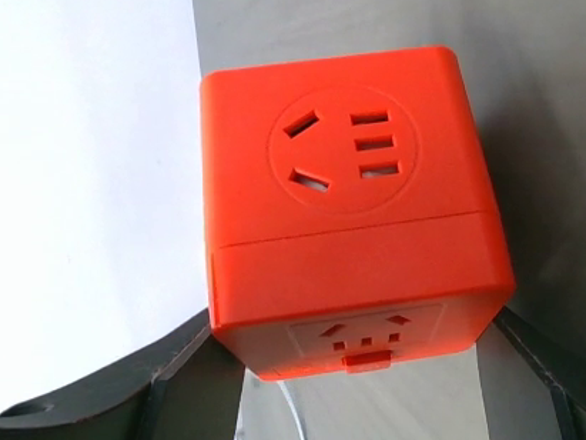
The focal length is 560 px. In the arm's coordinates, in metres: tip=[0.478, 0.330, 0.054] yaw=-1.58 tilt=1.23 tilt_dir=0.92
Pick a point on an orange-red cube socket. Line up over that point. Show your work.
Orange-red cube socket: at (355, 247)
Going straight down, the gripper lands at: (474, 290)
Offset right in the picture ~ 0.035 m (as if seen from straight overhead; perspective puts the point's pixel left of the landing spot)
Offset up in the picture ~ 0.028 m
Picture right, in the arm's axes = (cos(yaw), sin(yaw)) = (cos(-1.58), sin(-1.58)) = (-0.009, -1.000)
Picture up, in the arm's axes = (-sin(yaw), cos(yaw)) = (1.000, -0.009)
Move = offset right * picture right + offset up * picture up = 0.035 * (-0.009, -1.000) + 0.028 * (1.000, -0.009) = (0.028, -0.035) m
New position = tip + move = (0.478, 0.330) + (0.028, -0.035) = (0.506, 0.295) m
Length of the move = sqrt(0.028**2 + (-0.035)**2) = 0.045 m
Lined up before the move (within 0.02 m)? 0.045 >= 0.02, so no
